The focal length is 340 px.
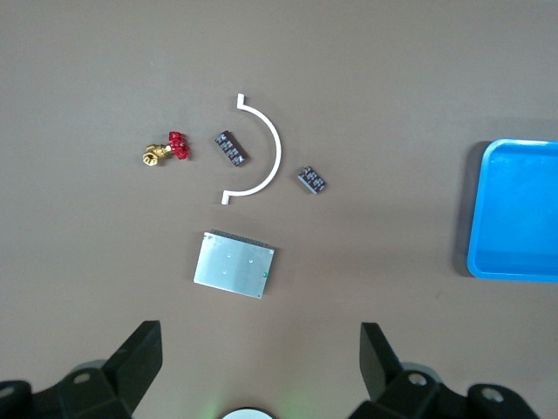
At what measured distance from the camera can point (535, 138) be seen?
0.632 meters

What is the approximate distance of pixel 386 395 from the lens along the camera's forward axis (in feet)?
0.319

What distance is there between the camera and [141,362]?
0.130m

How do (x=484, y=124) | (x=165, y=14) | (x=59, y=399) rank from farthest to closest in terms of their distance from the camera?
(x=484, y=124)
(x=165, y=14)
(x=59, y=399)

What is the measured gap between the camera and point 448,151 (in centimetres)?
63.3

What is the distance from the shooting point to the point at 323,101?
0.615 m

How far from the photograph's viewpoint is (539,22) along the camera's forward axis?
23.65 inches

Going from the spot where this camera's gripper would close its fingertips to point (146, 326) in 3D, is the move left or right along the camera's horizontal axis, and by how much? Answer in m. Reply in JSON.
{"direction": "left", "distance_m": 0.049}

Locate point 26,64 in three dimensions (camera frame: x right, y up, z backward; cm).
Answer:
(-45.3, 26.5, -59.6)

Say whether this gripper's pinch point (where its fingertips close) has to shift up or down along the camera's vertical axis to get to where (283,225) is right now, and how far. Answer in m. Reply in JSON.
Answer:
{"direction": "up", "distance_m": 0.038}

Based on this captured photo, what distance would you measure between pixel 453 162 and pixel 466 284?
0.245m

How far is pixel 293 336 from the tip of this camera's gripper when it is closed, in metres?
0.554

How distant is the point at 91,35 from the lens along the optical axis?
59.1cm

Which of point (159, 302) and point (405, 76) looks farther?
point (159, 302)

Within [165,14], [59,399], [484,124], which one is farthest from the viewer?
[484,124]

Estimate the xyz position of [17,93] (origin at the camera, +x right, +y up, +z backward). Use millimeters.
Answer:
(-475, 215, -604)

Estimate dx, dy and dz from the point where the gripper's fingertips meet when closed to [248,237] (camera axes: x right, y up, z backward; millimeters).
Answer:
(-53, 15, -488)

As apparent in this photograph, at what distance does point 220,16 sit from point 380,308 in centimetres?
62.5

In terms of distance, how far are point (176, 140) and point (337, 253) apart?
0.363 metres

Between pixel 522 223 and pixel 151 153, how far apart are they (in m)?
0.713

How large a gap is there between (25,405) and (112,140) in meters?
0.604

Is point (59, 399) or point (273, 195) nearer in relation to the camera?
point (59, 399)

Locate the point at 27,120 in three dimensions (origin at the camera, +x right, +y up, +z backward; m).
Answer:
(-0.464, 0.170, -0.611)

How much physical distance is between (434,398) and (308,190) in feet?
1.807

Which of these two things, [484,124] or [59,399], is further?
[484,124]

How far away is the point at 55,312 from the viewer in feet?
2.193

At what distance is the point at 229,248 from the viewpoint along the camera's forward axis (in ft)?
2.023
